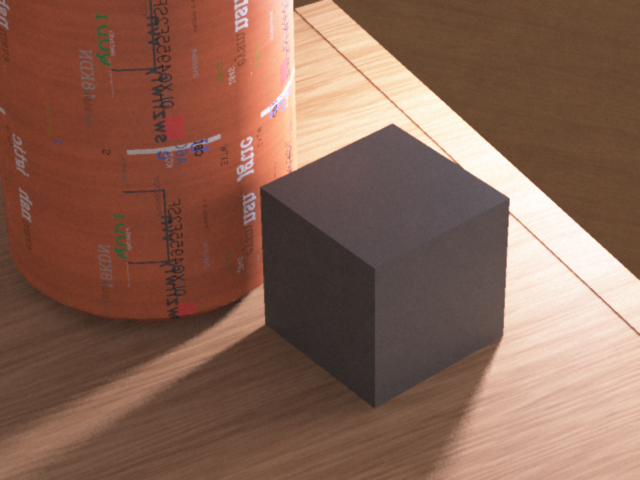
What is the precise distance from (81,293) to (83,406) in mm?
38

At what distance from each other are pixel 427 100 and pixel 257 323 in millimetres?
130

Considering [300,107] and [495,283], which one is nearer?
[495,283]

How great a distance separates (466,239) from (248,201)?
0.066m

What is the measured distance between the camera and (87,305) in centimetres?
62.1

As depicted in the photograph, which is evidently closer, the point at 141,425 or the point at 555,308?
the point at 141,425

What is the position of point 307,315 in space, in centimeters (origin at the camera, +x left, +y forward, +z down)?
(0.4, 60.5, 2.1)

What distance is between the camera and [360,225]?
1.909ft

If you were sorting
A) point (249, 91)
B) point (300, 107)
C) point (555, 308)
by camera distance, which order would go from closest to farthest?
point (249, 91) → point (555, 308) → point (300, 107)

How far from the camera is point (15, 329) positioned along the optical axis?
626mm

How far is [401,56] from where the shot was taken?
11.660 ft

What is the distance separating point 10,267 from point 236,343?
8.0cm

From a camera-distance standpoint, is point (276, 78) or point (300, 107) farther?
point (300, 107)

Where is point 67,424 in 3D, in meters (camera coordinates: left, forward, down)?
(0.070, 0.592, 0.051)

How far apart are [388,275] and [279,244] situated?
43 millimetres

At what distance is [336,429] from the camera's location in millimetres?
589

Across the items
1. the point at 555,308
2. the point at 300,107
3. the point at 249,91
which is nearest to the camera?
the point at 249,91

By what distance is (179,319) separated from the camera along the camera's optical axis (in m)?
0.629

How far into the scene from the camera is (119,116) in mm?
578

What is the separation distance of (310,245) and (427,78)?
115.28 inches

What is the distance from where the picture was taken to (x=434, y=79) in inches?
137.62

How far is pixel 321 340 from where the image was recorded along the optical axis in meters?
0.604

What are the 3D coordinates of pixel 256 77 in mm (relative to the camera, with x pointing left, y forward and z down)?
(18, 590, -45)
